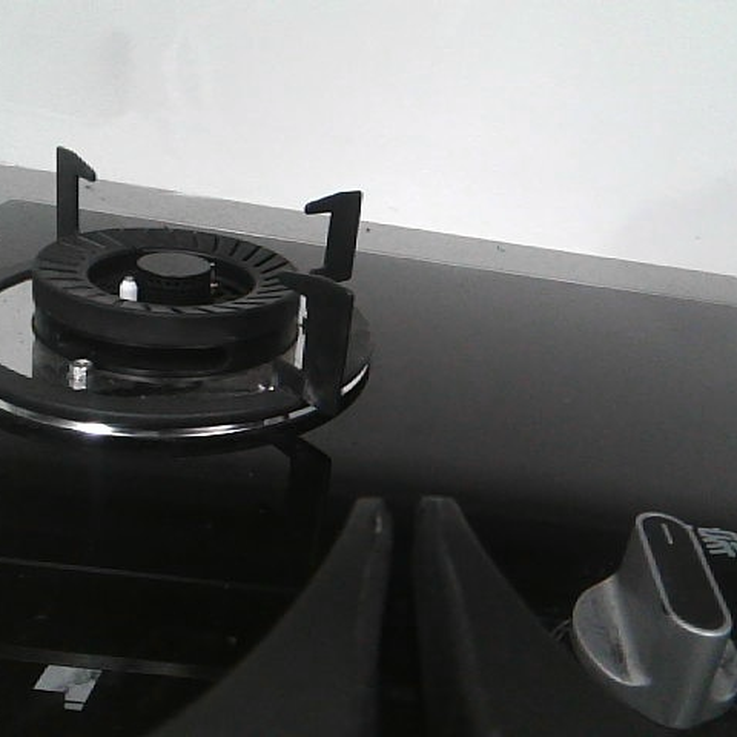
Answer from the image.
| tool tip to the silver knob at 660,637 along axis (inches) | 1.5 |
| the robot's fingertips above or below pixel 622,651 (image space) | above |
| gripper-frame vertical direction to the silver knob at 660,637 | down |
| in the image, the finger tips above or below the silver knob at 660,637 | above |
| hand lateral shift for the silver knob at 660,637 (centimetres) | right 5.7 |
